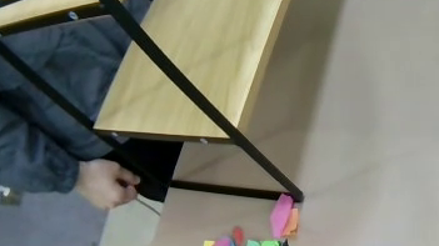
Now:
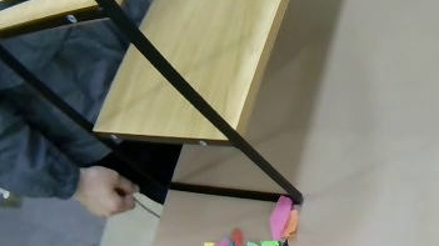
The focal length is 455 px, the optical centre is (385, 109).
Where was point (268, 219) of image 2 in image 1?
[268, 217]
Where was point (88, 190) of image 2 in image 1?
[89, 182]
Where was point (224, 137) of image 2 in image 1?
[225, 135]
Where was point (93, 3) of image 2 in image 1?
[94, 0]
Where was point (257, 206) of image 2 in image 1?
[257, 204]
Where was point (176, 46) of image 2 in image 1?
[178, 44]
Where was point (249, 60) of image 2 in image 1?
[250, 58]
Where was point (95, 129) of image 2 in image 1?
[96, 126]
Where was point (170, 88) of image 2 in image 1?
[171, 85]
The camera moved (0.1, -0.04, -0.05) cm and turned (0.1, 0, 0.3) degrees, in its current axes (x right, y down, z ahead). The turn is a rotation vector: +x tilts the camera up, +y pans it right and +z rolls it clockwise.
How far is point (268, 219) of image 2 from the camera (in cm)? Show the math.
Same point in image 1: (268, 217)
Lens distortion: too large to triangulate
Depth by eye ~ 51.4 cm
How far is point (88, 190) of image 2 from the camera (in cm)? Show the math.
Same point in image 1: (89, 182)
Lens distortion: too large to triangulate
Depth by eye ~ 61.5 cm
